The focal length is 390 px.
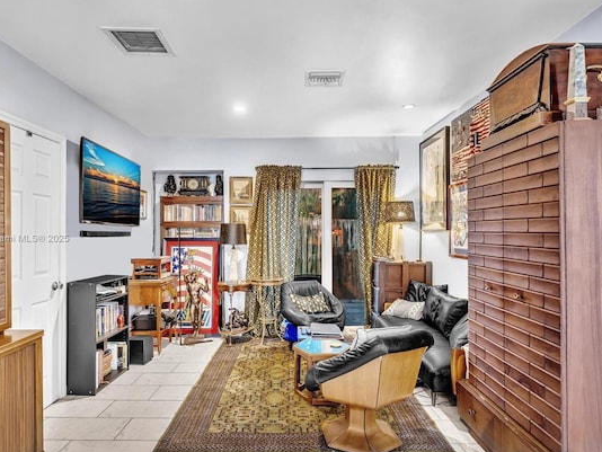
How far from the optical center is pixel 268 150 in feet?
18.7

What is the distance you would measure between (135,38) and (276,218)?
3.23 meters

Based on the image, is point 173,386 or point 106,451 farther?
point 173,386

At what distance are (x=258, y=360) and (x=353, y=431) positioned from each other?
1971 millimetres

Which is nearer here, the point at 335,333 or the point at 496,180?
the point at 496,180

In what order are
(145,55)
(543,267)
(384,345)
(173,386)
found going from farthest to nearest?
(173,386)
(145,55)
(384,345)
(543,267)

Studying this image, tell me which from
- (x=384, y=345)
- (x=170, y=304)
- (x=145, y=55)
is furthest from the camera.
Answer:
(x=170, y=304)

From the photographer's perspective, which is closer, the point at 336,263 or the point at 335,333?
the point at 335,333

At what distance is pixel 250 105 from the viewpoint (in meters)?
4.17

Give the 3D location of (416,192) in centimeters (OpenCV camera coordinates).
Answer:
(163, -48, 558)

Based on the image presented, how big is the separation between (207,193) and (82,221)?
7.12 ft

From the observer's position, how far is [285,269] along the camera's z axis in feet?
18.3

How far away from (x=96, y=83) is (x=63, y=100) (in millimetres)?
335

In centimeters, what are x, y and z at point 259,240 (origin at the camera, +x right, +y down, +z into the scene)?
(-60, 22, 560)

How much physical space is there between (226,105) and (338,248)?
265cm

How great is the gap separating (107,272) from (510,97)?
4.09 m

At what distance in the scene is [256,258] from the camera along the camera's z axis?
561 centimetres

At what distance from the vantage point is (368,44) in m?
2.83

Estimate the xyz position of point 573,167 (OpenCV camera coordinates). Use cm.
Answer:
(128, -27, 189)

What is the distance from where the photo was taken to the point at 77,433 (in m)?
2.70

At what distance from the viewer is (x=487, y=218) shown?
261 cm

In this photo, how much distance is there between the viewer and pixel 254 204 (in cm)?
558

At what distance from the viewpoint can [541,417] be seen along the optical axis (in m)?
1.99
